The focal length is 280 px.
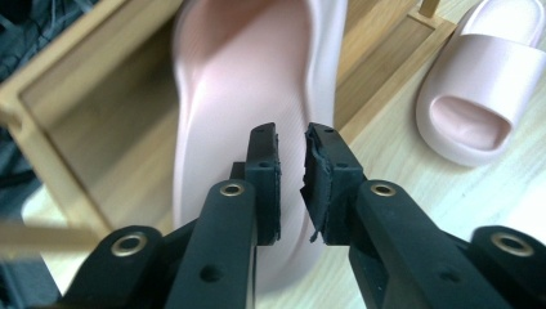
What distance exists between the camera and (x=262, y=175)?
0.086 metres

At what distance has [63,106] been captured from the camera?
0.734 ft

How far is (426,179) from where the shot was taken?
0.342 metres

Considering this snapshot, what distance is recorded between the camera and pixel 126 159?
21.5cm

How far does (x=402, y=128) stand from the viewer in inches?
14.43

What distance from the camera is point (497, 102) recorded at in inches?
11.68

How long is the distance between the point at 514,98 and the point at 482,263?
32.5cm

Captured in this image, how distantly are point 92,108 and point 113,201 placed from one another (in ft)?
0.261

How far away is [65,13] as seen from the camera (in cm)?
131.4

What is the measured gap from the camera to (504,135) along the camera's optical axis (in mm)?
307

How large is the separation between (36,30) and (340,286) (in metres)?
1.725

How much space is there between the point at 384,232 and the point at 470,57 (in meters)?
0.348

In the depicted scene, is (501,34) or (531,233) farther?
(501,34)

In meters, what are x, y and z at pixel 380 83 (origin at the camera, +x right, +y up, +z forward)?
(0.149, 0.100, 0.388)

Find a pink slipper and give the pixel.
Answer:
(245, 83)

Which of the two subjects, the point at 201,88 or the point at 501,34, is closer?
the point at 201,88

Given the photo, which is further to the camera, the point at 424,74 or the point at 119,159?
the point at 424,74

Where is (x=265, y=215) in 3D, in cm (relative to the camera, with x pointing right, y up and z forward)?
(-0.2, -1.9, 8.9)
